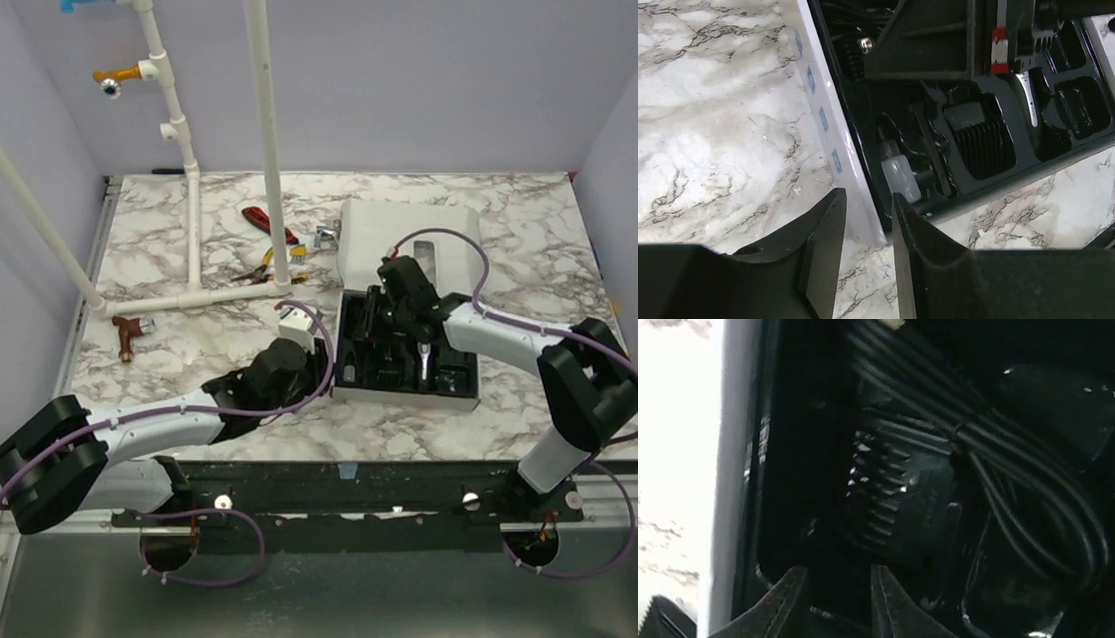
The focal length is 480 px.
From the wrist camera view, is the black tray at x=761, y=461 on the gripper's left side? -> Yes.
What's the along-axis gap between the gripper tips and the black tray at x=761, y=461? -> Around 2.2 cm forward.
